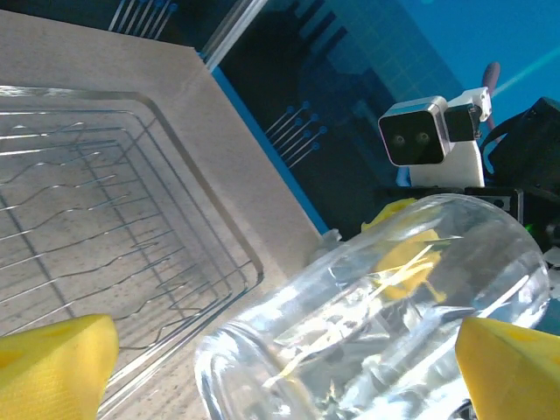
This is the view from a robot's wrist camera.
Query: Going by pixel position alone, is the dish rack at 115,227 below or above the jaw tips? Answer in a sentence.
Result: The dish rack at 115,227 appears above the jaw tips in the camera image.
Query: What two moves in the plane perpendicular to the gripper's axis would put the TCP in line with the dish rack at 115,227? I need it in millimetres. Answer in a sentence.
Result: Move the gripper 227 mm to the left and 155 mm down.
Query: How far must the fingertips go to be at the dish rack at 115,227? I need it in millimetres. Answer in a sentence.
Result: The dish rack at 115,227 is located 423 mm from the end effector's fingertips.
